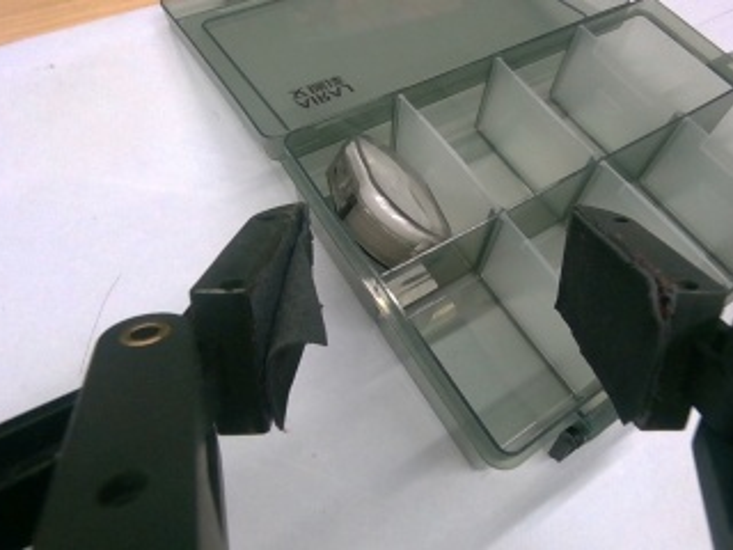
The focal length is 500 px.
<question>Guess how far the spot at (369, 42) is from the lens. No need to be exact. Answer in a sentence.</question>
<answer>The camera is separated from the spot at (369, 42) by 27 cm.</answer>
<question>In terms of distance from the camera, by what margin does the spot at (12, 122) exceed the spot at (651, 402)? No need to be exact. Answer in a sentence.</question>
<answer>The spot at (12, 122) is more remote from the camera than the spot at (651, 402) by 15 cm.</answer>
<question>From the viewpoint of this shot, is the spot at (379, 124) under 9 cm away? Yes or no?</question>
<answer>No</answer>
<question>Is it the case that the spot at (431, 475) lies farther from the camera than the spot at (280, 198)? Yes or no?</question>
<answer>No</answer>
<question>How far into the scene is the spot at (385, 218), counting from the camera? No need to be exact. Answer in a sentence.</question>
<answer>The distance between the lens and the spot at (385, 218) is 16 cm.</answer>
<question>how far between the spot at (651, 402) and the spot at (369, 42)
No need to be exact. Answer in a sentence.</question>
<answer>The spot at (369, 42) lies at a distance from the spot at (651, 402) of about 24 cm.</answer>
